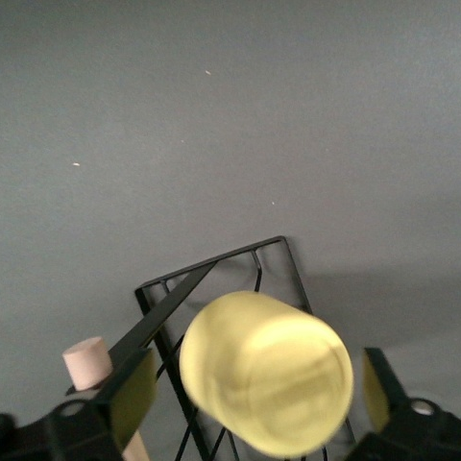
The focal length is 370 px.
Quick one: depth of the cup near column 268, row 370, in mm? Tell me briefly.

138 millimeters, roughly.

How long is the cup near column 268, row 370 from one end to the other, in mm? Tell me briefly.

Roughly 80 millimeters.

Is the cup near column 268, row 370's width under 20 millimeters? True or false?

False.

